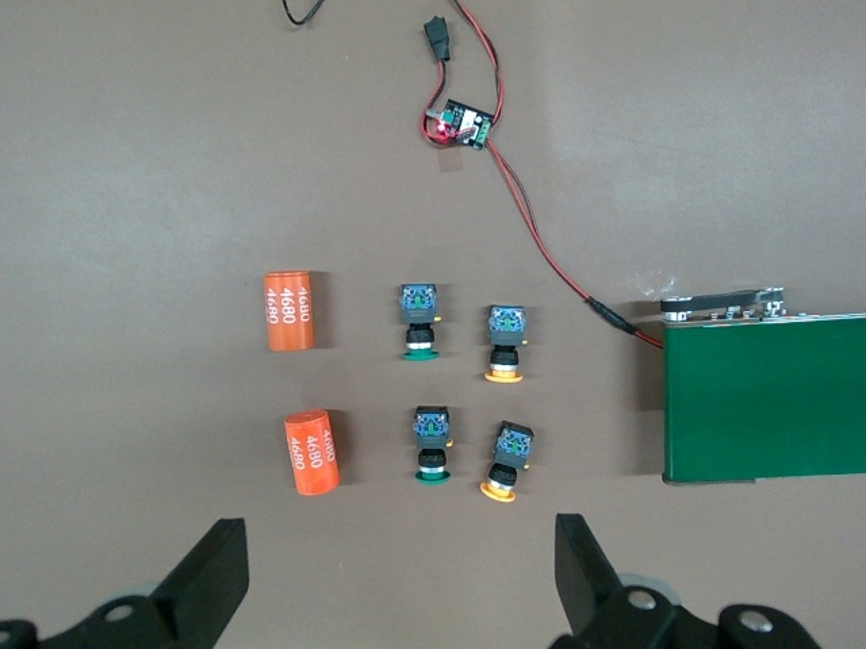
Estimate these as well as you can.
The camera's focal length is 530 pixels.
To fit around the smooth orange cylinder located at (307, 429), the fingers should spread 4cm.
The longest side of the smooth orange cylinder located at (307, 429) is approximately 9cm.
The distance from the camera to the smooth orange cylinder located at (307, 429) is 54cm.
